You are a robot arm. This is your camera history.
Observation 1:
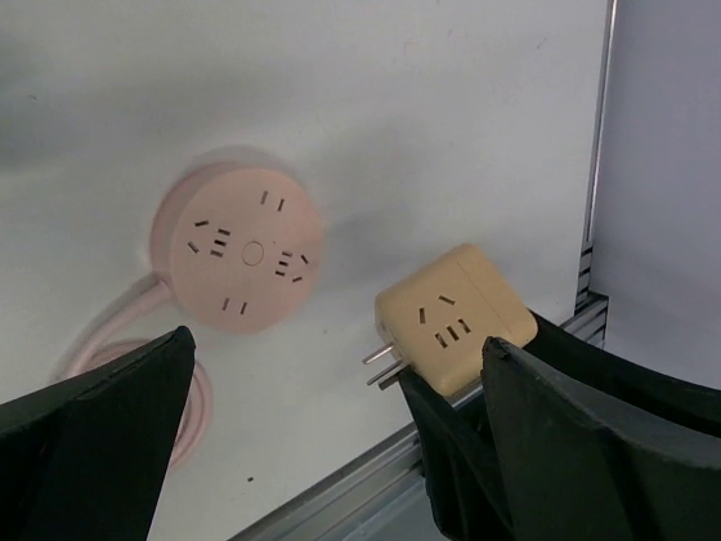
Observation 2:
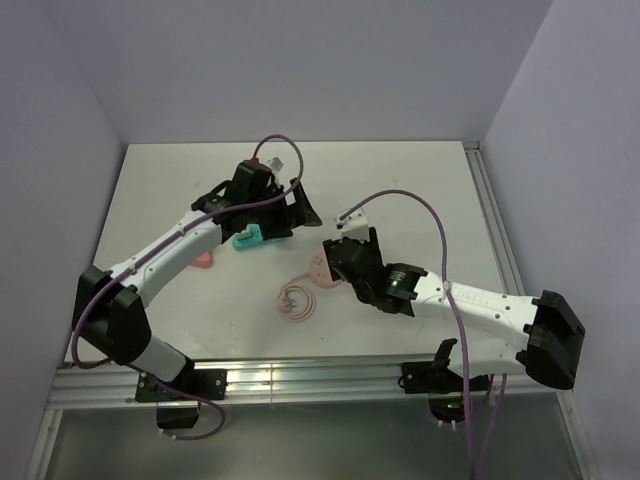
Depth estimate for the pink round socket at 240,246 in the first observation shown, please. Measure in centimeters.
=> 29.1 centimetres
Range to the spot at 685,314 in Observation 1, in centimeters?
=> 64.7 centimetres
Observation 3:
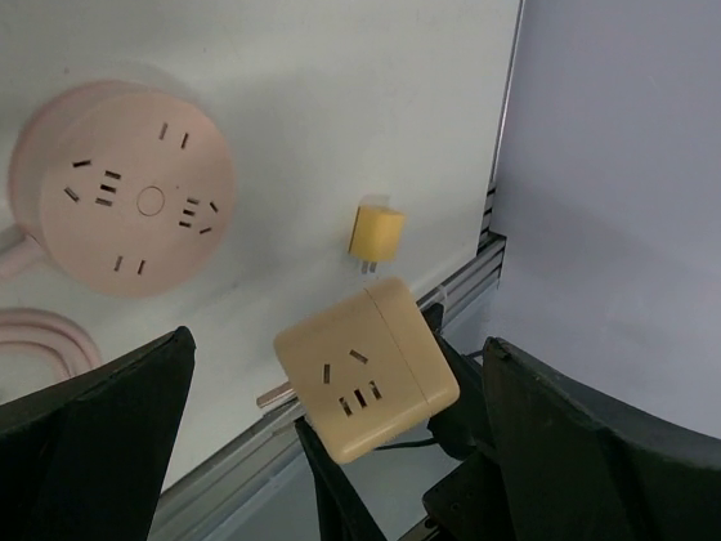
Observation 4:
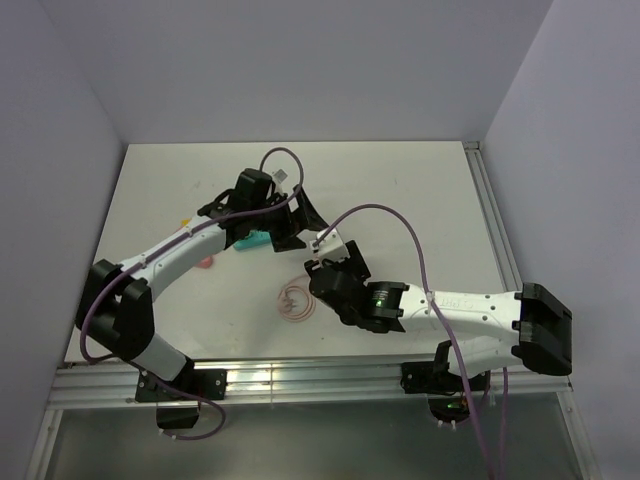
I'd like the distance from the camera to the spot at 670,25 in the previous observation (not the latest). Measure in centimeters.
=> 52.8 centimetres
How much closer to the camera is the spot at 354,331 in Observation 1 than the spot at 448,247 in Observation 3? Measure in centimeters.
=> 19.7 centimetres
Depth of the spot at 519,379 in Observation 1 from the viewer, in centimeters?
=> 11.6 centimetres
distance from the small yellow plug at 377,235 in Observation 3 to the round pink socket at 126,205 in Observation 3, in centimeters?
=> 22.7 centimetres
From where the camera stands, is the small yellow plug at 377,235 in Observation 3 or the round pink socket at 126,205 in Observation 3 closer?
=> The round pink socket
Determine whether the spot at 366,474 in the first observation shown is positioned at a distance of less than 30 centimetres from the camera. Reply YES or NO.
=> NO
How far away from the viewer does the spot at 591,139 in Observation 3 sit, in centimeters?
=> 62.0 centimetres
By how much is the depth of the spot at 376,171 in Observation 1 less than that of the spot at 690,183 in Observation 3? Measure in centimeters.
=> 18.7 centimetres
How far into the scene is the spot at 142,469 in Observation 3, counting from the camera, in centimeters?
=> 11.2 centimetres
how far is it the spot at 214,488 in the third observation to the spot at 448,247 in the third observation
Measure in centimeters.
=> 36.7 centimetres
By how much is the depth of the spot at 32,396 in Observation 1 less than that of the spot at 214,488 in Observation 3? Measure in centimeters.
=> 30.7 centimetres
